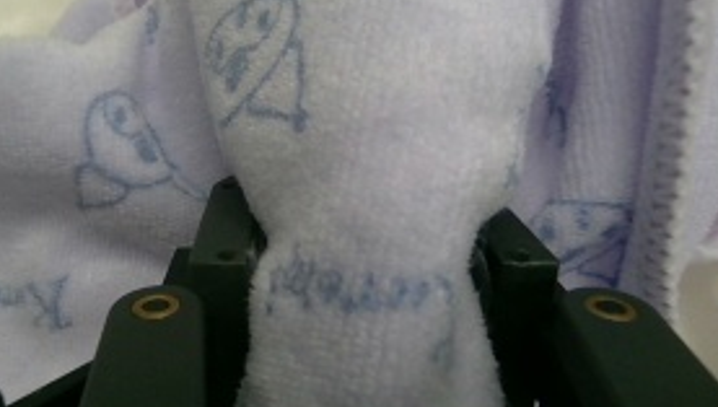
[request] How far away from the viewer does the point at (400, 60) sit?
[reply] 7.9 cm or so.
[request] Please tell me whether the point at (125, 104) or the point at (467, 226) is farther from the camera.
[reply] The point at (125, 104) is the more distant one.
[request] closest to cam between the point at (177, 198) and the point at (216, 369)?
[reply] The point at (216, 369), by the look of it.
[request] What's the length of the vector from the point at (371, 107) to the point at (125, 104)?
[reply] It comes to 5.1 cm.
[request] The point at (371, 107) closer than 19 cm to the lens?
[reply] Yes
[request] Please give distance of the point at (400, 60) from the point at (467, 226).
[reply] It comes to 2.5 cm.
